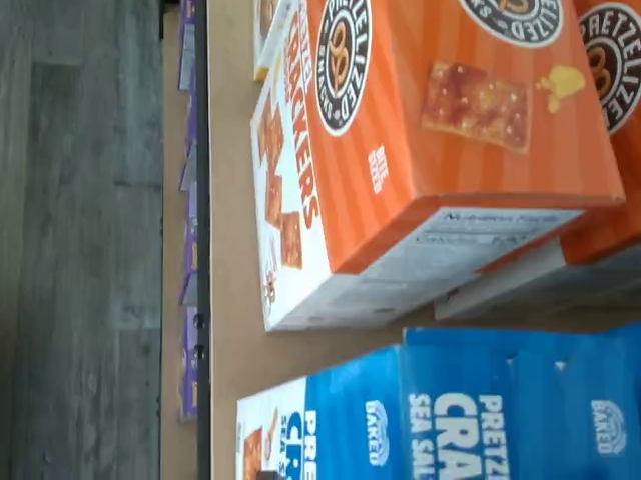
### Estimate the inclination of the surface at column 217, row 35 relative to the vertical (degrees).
90 degrees

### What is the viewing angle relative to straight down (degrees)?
23 degrees

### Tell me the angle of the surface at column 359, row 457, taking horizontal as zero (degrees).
84 degrees

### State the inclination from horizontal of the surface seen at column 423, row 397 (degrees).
12 degrees

